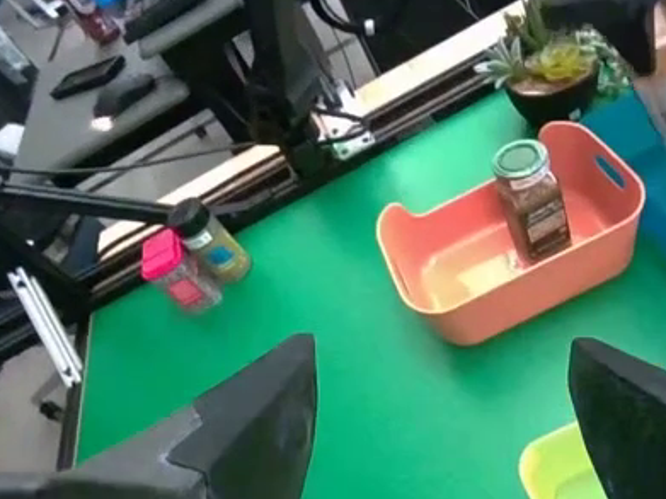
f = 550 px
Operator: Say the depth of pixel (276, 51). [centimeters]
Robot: I'd estimate 58.1 cm.
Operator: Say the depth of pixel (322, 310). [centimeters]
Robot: I'd estimate 58.0 cm.
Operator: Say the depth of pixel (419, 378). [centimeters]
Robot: I'd estimate 47.3 cm.
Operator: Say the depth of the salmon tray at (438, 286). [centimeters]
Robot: I'd estimate 52.5 cm.
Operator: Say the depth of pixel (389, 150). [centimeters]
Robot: I'd estimate 71.0 cm.
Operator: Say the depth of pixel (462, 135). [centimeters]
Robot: I'd estimate 66.4 cm.
